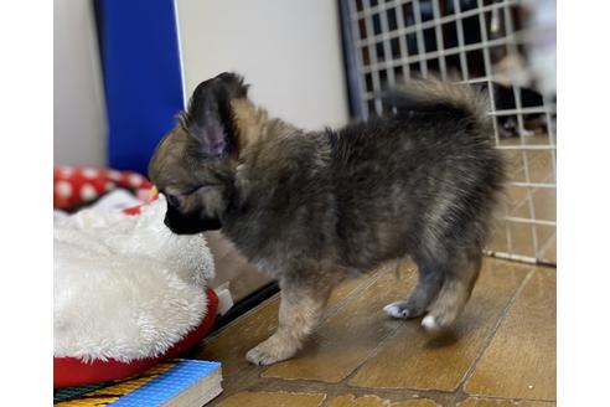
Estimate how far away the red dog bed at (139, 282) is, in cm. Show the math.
Endpoints: (108, 168), (108, 381)
Real span ≈ 12.5 cm
Apparent span = 381 − 168 = 213 px
Focal length ≈ 1080 px
Distance = focal length × real span / apparent span = 1080 × 12.5 / 213 = 63.4 cm
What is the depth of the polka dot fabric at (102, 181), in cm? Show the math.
Endpoints: (53, 188), (151, 188)
Real span ≈ 8.2 cm
Apparent span = 151 − 53 = 98 px
Distance = focal length × real span / apparent span = 1080 × 8.2 / 98 = 90.4 cm
